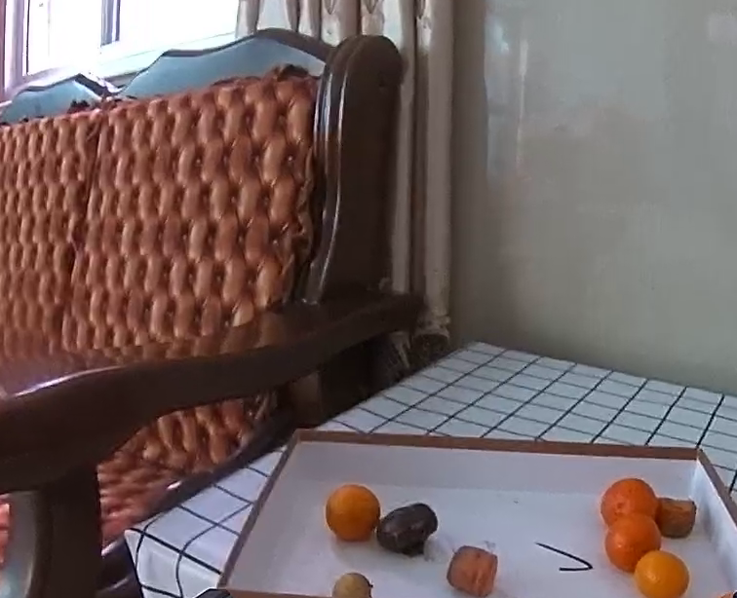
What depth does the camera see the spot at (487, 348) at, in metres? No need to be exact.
0.93 m

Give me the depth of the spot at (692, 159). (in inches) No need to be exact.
31 in

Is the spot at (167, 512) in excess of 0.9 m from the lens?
no

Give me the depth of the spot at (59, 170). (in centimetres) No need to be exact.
119 cm

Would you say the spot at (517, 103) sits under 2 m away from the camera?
yes

